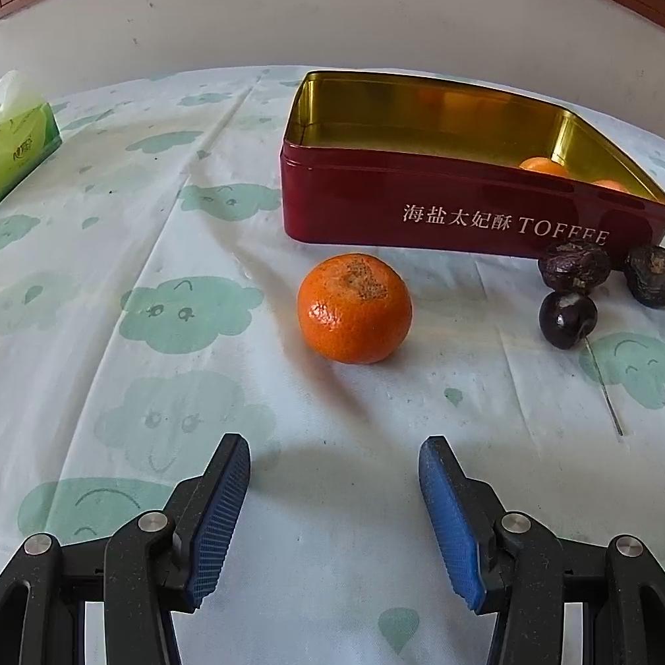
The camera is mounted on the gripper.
Q: Which side of the wrinkled dark fruit near (566, 316) is the orange near (354, 304) on, left or right?
a) left b) right
A: a
Q: After rotating the picture half a turn, is the wrinkled dark fruit near (566, 316) on the left or right of the orange near (354, 304)?
a) left b) right
A: a
